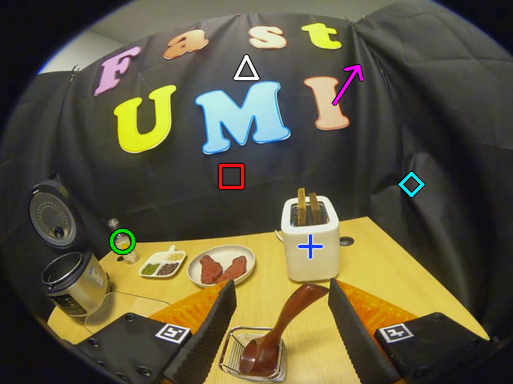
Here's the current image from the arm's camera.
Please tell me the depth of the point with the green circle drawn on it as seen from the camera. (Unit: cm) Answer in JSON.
{"result_cm": 58.5}

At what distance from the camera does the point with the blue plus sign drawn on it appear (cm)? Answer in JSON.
{"result_cm": 35.6}

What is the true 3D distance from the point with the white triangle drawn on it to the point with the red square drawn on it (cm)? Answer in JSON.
{"result_cm": 58.6}

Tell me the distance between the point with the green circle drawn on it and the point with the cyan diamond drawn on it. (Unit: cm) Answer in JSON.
{"result_cm": 120.0}

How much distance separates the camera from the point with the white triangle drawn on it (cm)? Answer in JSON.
{"result_cm": 72.8}

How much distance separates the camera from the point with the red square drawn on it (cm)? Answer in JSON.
{"result_cm": 81.5}

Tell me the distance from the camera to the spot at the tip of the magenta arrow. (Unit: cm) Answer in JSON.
{"result_cm": 69.2}

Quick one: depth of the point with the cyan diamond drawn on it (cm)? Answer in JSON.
{"result_cm": 65.5}

